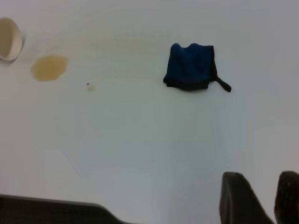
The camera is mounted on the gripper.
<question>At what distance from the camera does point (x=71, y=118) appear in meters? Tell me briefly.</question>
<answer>The depth of point (x=71, y=118) is 0.553m.</answer>
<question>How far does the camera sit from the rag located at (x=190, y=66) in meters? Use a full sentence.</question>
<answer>From the viewpoint of this photo, the rag located at (x=190, y=66) is 0.597m away.</answer>
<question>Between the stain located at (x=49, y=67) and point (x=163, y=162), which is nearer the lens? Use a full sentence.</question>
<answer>When point (x=163, y=162) and the stain located at (x=49, y=67) are compared by distance to the camera, the closer is point (x=163, y=162).</answer>
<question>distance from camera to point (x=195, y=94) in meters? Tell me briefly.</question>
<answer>The image puts point (x=195, y=94) at a depth of 0.576m.</answer>
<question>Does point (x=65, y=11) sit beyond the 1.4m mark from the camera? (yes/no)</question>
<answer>No</answer>
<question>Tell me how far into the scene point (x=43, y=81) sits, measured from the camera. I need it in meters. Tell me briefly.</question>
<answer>The image puts point (x=43, y=81) at a depth of 0.606m.</answer>
